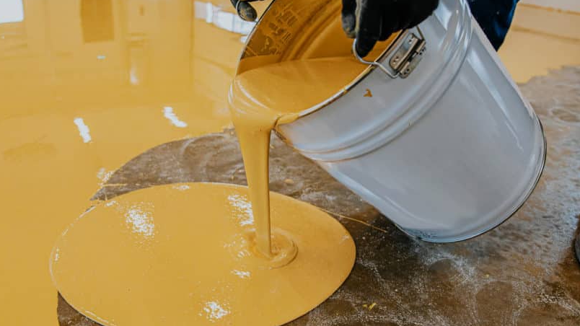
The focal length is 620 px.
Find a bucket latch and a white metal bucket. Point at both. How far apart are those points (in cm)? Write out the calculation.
Bucket latch: at (399, 54), depth: about 64.2 cm
White metal bucket: at (412, 117), depth: about 67.6 cm
Difference across the image: about 6.7 cm
Depth difference = 67.6 - 64.2 = 3.4 cm
Straight-line distance = sqrt(difference across the image^2 + depth difference^2) = sqrt(6.7^2 + 3.4^2) = 7.5 cm
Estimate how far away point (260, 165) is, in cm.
77.0
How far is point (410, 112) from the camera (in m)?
0.674
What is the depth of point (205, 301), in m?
0.761
